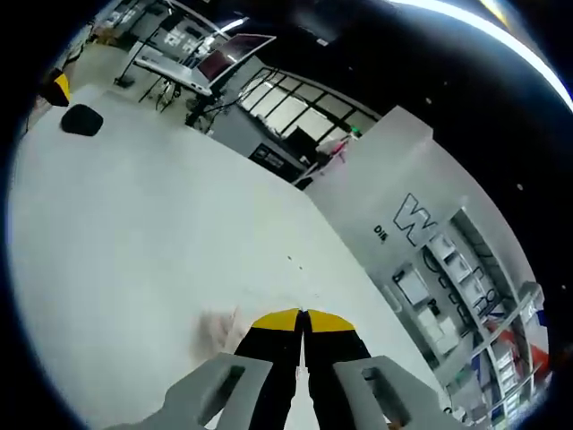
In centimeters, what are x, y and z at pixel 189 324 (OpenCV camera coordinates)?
(-10.7, 9.9, 14.4)

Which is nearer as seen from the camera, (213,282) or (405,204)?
(213,282)

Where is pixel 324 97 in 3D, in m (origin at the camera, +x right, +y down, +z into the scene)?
(0.617, -3.047, 3.816)

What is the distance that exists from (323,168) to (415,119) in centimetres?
171.4

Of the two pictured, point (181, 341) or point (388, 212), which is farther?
point (388, 212)

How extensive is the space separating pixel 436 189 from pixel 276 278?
276.1cm

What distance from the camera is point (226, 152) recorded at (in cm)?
58.2

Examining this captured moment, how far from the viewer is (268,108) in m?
4.478

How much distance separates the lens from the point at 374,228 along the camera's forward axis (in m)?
2.553

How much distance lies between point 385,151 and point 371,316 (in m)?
2.548

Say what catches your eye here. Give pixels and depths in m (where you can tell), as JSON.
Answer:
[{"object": "bag", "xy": [215, 327], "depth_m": 0.165}, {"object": "table", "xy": [134, 224]}]

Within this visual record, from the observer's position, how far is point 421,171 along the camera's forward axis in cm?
226.5

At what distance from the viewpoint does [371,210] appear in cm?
257.4

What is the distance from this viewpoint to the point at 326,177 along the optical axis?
2.787m

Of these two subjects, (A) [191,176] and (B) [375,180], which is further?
(B) [375,180]

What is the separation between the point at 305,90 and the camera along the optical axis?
406.9cm

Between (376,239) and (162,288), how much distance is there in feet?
8.818

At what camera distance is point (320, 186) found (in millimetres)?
2819
